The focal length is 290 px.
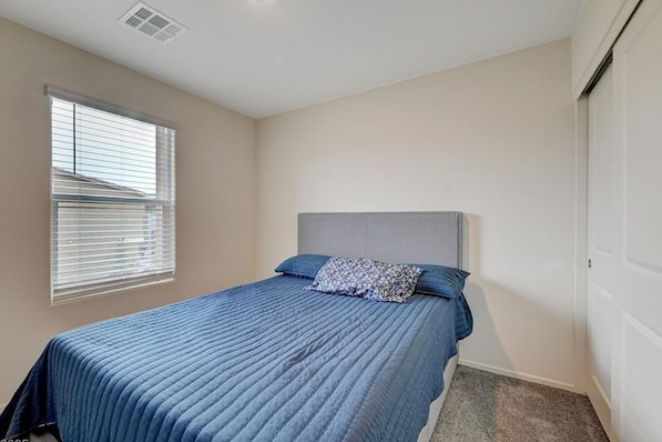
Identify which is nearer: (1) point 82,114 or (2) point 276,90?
(1) point 82,114

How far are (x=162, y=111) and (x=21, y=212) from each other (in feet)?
4.14

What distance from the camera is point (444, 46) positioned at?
2.06 m

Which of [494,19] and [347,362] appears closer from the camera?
[347,362]

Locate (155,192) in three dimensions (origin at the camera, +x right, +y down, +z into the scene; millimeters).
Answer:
(-1546, -249, 2455)

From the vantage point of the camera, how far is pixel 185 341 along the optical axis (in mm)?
1252

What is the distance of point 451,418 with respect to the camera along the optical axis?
1.70 metres

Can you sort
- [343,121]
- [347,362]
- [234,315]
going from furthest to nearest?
[343,121]
[234,315]
[347,362]

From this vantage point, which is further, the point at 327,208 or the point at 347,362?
the point at 327,208

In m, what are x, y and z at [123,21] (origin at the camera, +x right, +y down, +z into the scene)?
(-1.29, -1.23, 1.72)

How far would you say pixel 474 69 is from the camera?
227 cm

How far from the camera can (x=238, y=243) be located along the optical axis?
10.6 ft

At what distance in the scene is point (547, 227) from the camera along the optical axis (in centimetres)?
203

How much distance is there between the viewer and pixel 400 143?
255cm

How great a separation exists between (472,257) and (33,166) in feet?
10.2

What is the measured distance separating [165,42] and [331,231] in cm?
197

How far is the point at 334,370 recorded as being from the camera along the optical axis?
103 centimetres

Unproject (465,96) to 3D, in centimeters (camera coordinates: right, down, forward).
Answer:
(105, -99, 230)

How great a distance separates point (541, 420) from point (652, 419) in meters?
0.80

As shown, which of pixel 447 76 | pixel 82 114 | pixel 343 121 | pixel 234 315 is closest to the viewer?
pixel 234 315

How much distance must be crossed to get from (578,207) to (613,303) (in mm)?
798

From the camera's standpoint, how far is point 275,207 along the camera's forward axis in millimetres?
3313

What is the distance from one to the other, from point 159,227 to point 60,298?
83 centimetres
